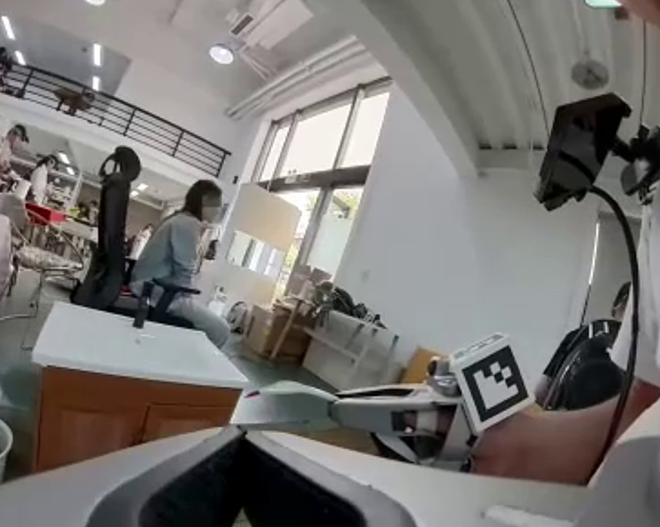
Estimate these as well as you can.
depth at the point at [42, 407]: 35 cm
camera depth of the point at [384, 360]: 246 cm
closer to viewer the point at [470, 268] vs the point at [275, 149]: The point at [470, 268]
